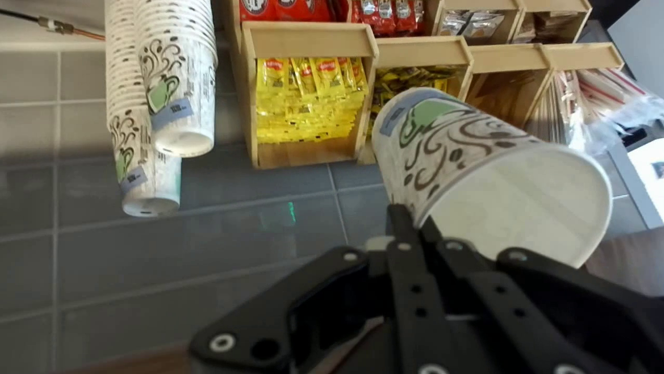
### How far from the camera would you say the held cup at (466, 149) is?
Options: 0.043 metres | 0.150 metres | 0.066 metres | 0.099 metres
0.150 metres

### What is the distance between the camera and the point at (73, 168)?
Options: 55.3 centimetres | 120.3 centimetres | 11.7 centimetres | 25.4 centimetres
55.3 centimetres

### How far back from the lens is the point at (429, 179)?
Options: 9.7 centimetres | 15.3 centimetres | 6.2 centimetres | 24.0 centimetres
15.3 centimetres

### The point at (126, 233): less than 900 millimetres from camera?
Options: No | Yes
Yes

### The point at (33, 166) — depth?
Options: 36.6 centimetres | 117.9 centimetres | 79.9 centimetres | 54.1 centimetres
54.1 centimetres

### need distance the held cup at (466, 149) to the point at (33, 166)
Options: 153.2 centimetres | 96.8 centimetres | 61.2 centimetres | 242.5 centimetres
61.2 centimetres

